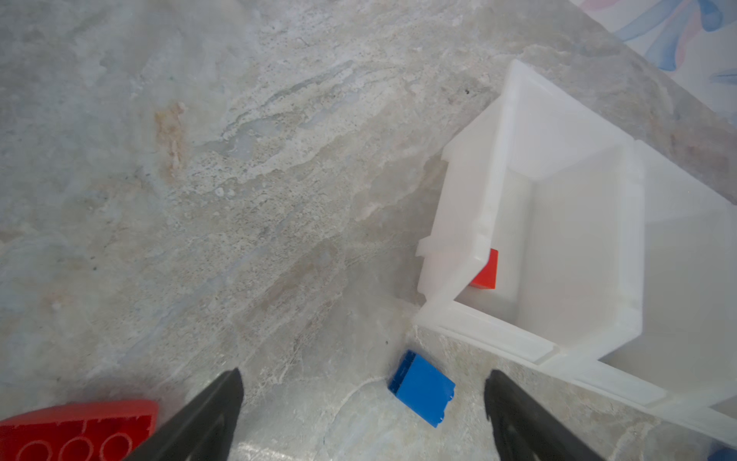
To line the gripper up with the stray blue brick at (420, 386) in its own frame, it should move 40 millimeters right and 84 millimeters down.
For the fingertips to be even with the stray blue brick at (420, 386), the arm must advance 55 millimeters.
